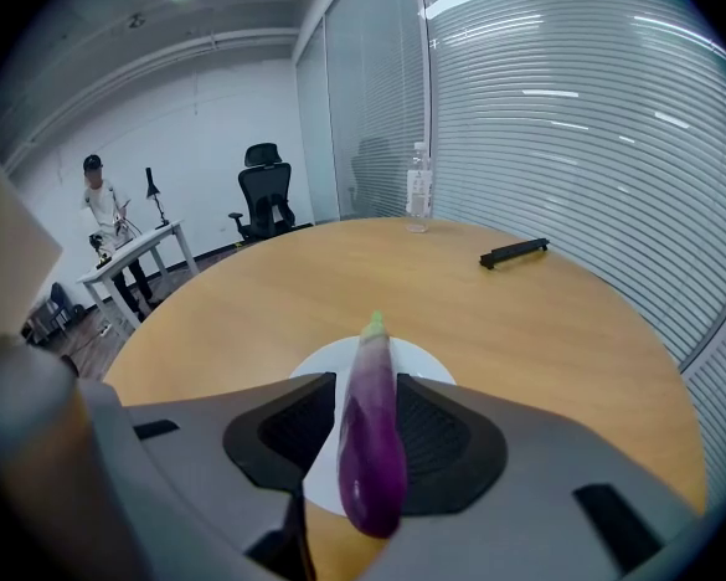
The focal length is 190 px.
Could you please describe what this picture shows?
A gripper holds a purple vegetable above a white plate on a round wooden table, with a clear bottle and a black object further back and a person standing at a desk in the background of the room.

What is the distance between the camera and the point at column 238, row 240? In inches, please. A rough figure will do. Digits only.
100

Which one is more distant from the lens: the long purple eggplant seen at column 374, row 441 or the round wooden table seen at column 533, row 330?
round wooden table

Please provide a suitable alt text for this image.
Wrist-camera view of a gripper holding an eggplant over a white plate in an office.

Of the point at column 369, row 180 and the small white plate seen at column 428, row 368, which sits deeper in the scene?
point at column 369, row 180

Could you tell me how far apart the round wooden table seen at column 533, row 330 and the small white plate seen at column 428, row 368 really are? In inches, please. A rough figure will do. Digits only.
6

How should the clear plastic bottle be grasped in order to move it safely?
Gently around its body, keeping it upright.

